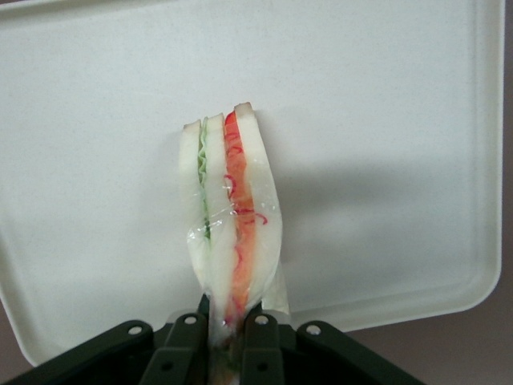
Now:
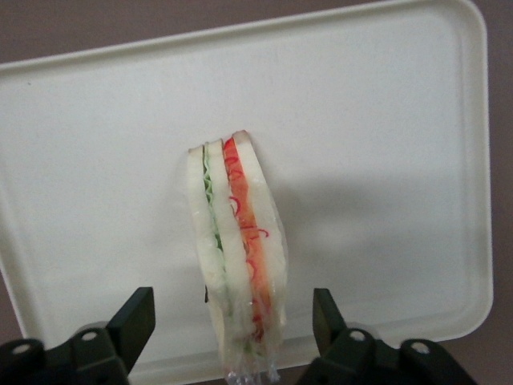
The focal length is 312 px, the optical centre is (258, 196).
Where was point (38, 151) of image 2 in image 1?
[16, 115]
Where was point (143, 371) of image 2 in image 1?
hidden
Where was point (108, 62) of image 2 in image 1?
[89, 17]
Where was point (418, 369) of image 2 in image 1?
on the gripper
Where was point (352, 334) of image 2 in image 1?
on the gripper
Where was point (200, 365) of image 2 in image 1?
hidden
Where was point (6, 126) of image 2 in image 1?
out of view
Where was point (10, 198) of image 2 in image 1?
out of view
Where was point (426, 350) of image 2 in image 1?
on the gripper
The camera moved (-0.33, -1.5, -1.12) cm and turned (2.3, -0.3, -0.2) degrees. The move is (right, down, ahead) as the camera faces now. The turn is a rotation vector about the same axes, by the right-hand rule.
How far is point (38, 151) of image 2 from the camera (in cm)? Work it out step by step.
In image 1: (16, 115)
Lens distortion: small
With the camera's turn undone = (16, 115) rotated by (-2.3, 0.3, 0.2) degrees = (21, 128)
Shift in y = 128 - 151 = -23 px
Pixels from centre = 128 - 196 = -68 px
Depth = (focal length × move down - pixels from centre × move ahead) / shift = (312 × (-1.5) - (-68) × (-1.12)) / (-23) = (-468 - 76.16) / (-23) = -544.16 / (-23) = 23.7 cm
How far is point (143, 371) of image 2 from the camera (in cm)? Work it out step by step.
In image 1: hidden, so can't triangulate
Depth ≈ 26.3 cm
